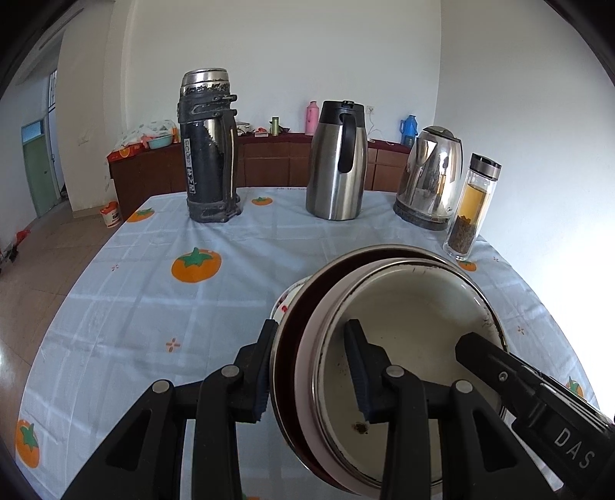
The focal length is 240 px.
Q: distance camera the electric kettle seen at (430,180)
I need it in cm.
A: Maybe 48.4 centimeters.
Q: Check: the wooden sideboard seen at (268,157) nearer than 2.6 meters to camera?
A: Yes
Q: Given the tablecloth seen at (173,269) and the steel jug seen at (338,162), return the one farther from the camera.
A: The steel jug is deeper.
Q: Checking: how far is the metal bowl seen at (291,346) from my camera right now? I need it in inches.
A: Estimated at 3.5 inches.
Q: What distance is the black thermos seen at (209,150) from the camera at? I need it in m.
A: Maybe 0.392 meters.
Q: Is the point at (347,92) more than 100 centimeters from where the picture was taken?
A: Yes
